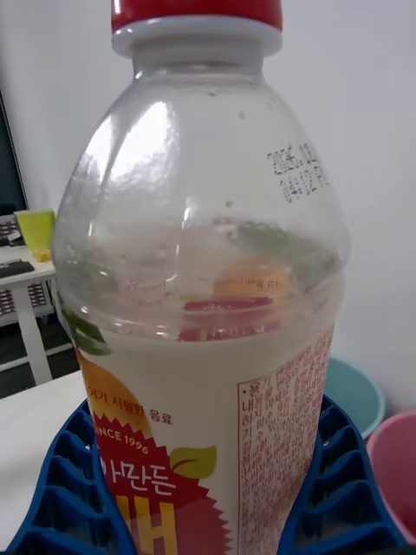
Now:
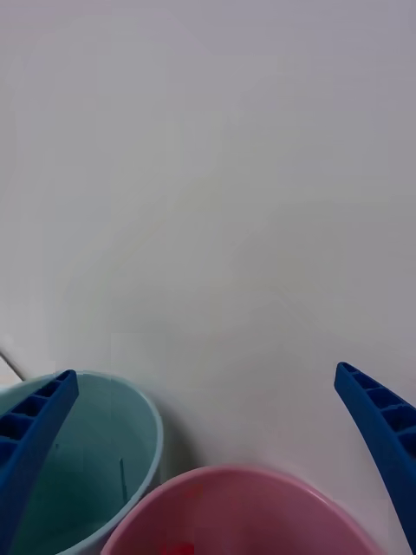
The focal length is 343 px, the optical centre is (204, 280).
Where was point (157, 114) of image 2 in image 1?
[367, 154]
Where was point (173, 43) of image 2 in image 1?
[384, 108]
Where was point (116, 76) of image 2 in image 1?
[329, 133]
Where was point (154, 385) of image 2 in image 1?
[351, 362]
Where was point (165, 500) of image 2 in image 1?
[395, 429]
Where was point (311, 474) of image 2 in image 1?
out of view
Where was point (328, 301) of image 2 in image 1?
out of view
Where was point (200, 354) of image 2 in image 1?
[403, 327]
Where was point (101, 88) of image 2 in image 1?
[314, 142]
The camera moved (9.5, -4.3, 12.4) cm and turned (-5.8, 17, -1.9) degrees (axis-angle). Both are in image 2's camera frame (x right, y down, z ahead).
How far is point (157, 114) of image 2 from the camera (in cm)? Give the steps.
Match in image 1: (367, 154)
Lens distortion: small
Corrected for the turn = (367, 154) rotated by (5.8, -17, 1.9) degrees = (263, 130)
Disparity in x = 263 − 157 = 106 px
Pixels from centre = 263 − 204 = 59 px
Depth = (focal length × move right − pixels from centre × move ahead) / disparity = (343 × 9.5 − 59 × 12.4) / 106 = (3258.5 − 731.6) / 106 = 2526.9 / 106 = 23.8 cm
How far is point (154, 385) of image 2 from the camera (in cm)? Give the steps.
Match in image 1: (351, 362)
Lens distortion: small
Corrected for the turn = (351, 362) rotated by (5.8, -17, 1.9) degrees = (238, 324)
Disparity in x = 238 − 154 = 84 px
Pixels from centre = 238 − 204 = 34 px
Depth = (focal length × move right − pixels from centre × move ahead) / disparity = (343 × 9.5 − 34 × 12.4) / 84 = (3258.5 − 421.6) / 84 = 2836.9 / 84 = 33.8 cm
